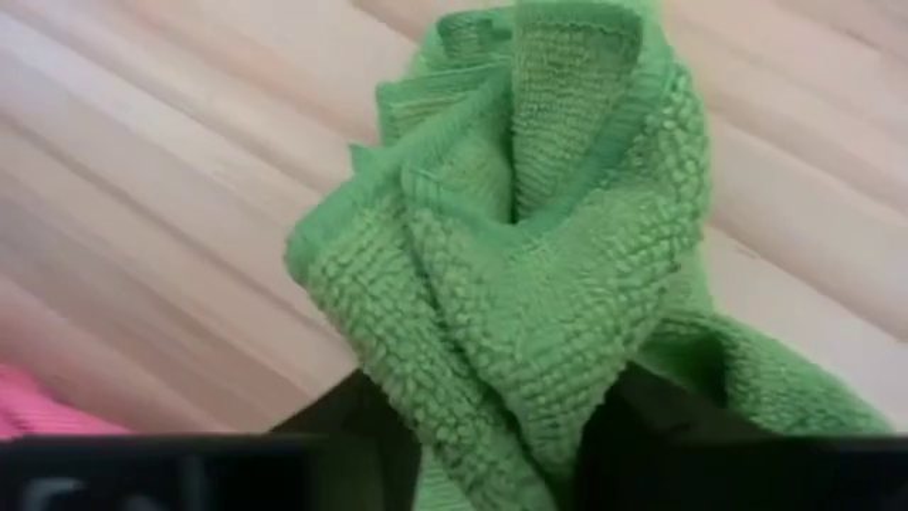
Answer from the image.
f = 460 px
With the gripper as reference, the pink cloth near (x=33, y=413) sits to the left.
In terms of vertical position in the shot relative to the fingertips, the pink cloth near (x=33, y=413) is further down.
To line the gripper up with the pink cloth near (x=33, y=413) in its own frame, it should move 14.8 centimetres to the left and 4.6 centimetres down.
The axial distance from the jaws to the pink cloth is 2.7 centimetres.
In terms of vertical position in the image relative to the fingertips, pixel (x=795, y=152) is further up.
